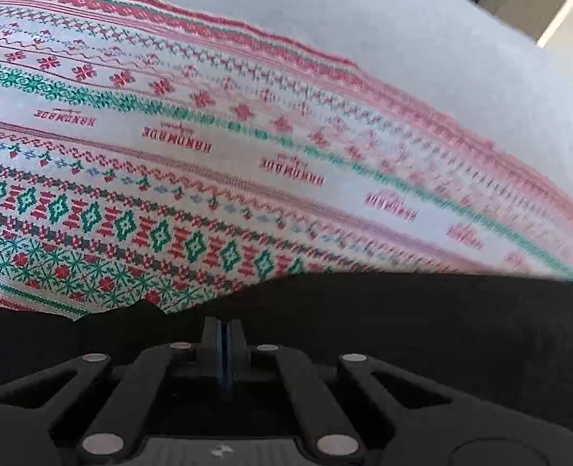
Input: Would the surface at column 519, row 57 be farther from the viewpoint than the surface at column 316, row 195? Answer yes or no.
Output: Yes
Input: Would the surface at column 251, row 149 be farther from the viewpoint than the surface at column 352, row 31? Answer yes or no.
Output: No
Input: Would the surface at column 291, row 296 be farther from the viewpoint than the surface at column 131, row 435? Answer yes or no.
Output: Yes
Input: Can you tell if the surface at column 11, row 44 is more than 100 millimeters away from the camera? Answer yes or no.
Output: Yes
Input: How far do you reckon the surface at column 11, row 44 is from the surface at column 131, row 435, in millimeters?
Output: About 277 millimeters
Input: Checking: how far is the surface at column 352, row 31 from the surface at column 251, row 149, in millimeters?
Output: About 265 millimeters
